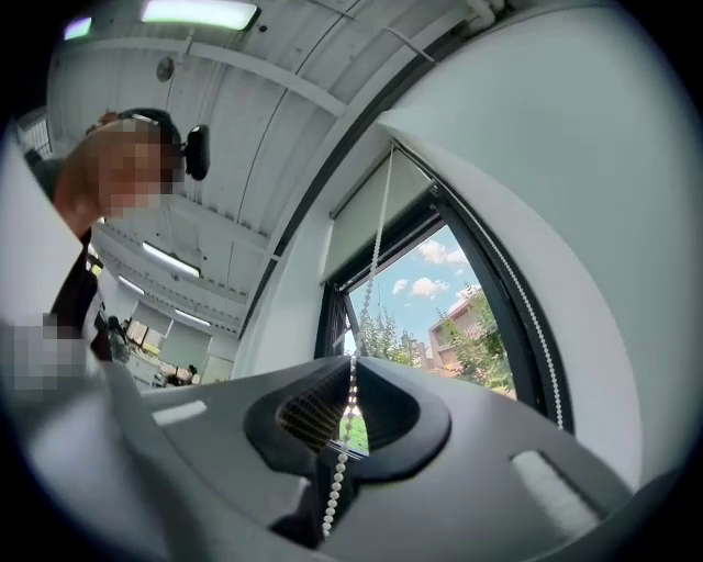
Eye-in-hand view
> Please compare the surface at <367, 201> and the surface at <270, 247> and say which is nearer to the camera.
The surface at <367, 201>, by the look of it.
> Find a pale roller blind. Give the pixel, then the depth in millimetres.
<368, 214>, 799 mm
